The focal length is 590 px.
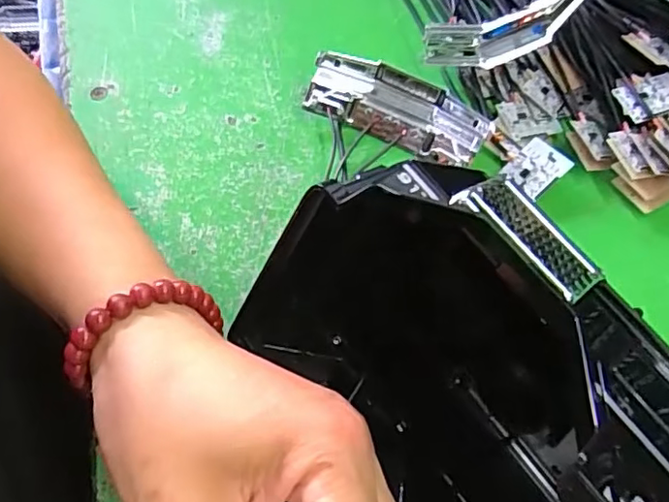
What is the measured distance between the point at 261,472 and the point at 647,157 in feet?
0.838

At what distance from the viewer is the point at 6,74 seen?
0.243m

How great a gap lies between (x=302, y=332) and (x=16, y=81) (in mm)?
161

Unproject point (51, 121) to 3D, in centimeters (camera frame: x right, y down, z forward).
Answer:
(-11.8, -5.4, 24.0)

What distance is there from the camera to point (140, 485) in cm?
16.7

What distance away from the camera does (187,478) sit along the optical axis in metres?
0.165

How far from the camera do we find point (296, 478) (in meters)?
0.170

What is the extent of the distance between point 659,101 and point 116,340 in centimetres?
29.3

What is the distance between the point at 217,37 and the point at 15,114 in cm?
14.9

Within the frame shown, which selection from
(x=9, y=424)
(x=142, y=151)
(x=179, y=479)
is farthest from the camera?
(x=142, y=151)

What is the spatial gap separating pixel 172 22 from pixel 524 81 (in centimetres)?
21.3

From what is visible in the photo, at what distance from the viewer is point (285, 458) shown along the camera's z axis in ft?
0.558

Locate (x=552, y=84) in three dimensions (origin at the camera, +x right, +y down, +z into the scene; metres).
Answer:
(0.124, -0.095, 0.335)

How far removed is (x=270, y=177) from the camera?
31.3 centimetres

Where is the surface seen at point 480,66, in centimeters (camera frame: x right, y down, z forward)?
(8.3, -10.5, 33.2)

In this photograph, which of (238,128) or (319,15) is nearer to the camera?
(238,128)

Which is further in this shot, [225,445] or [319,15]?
[319,15]

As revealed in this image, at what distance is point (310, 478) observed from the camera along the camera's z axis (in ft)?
0.552

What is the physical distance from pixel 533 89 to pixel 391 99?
0.081 meters

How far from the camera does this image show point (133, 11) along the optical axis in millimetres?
354

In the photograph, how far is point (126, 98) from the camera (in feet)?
1.072

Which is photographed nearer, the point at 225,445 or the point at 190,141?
the point at 225,445

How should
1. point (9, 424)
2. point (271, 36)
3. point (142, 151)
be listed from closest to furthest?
point (9, 424), point (142, 151), point (271, 36)
